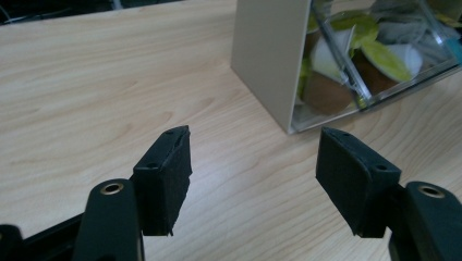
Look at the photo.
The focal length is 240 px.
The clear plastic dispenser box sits 20.8 centimetres from the camera.
